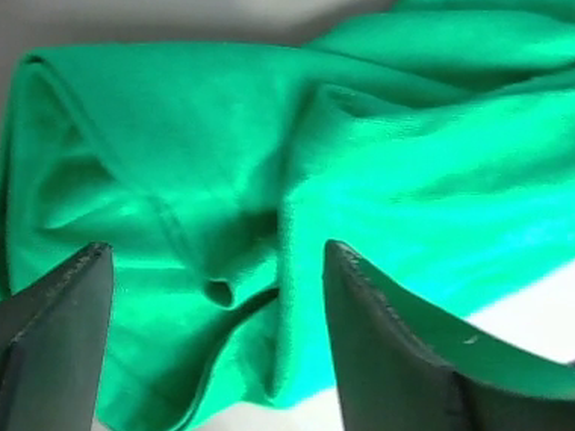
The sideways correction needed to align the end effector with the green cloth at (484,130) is 7.6 centimetres to the right.
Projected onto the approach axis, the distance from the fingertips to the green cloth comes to 3.7 centimetres.
